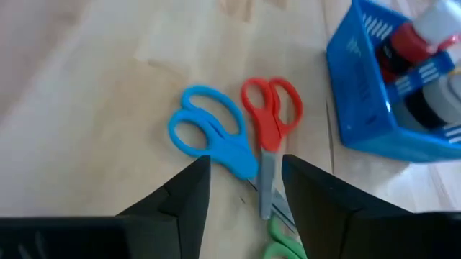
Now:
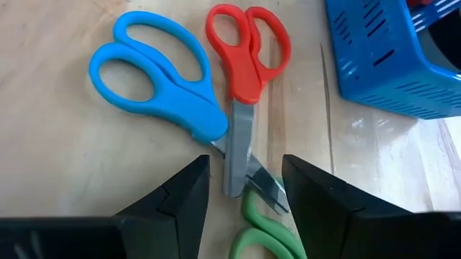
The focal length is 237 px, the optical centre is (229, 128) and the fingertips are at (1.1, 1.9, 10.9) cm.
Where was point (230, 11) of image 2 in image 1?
[258, 82]
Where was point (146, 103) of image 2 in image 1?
[203, 150]
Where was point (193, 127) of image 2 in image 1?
[234, 168]
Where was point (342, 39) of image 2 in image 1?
[342, 98]
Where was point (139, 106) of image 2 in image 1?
[199, 153]
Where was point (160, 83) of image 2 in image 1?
[212, 136]
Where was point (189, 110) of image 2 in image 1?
[232, 156]
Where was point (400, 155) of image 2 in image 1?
[394, 192]
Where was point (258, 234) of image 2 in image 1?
[279, 247]
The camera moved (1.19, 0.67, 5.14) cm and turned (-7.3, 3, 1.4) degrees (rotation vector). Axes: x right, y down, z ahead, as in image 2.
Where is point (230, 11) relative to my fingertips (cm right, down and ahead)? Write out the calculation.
In image 1: (258, 82)
Lens distortion: small
Corrected for the turn = (258, 82) rotated by (7.3, -3, -1.4) degrees = (245, 49)
Shift in y = 49 - 11 = 38 px
Pixels from centre = 49 - 128 = -79 px
Depth = (focal length · move down - pixels from centre · move ahead) / shift = (237 · 0.67 - (-79) · 5.14) / 38 = (158.79 - (-406.06)) / 38 = 564.85 / 38 = 14.9 cm
Right of the camera = (x - centre x) · depth / focal length = (230 - 229) · 14.9 / 237 = 0.1 cm
Down from the camera = (y - centre y) · depth / focal length = (11 - 128) · 14.9 / 237 = -7.4 cm
Offset = (right, down, depth) - fingertips = (0.1, -7.4, 14.9) - (1.1, 1.9, 10.9) = (-1.0, -9.3, 4.0) cm
Between the fingers? no
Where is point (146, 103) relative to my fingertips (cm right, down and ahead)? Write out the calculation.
In image 1: (203, 150)
Lens distortion: small
Corrected for the turn = (203, 150) rotated by (7.3, -3, -1.4) degrees = (191, 121)
Shift in x = 191 - 146 = 45 px
Pixels from centre = 191 - 229 = -38 px
Depth = (focal length · move right - pixels from centre · move ahead) / shift = (237 · 1.19 - (-38) · 5.14) / 45 = (282.03 - (-195.32)) / 45 = 477.35 / 45 = 10.6 cm
Right of the camera = (x - centre x) · depth / focal length = (146 - 229) · 10.6 / 237 = -3.7 cm
Down from the camera = (y - centre y) · depth / focal length = (103 - 128) · 10.6 / 237 = -1.1 cm
Offset = (right, down, depth) - fingertips = (-3.7, -1.1, 10.6) - (1.1, 1.9, 10.9) = (-4.8, -3.0, -0.3) cm
Between the fingers? no
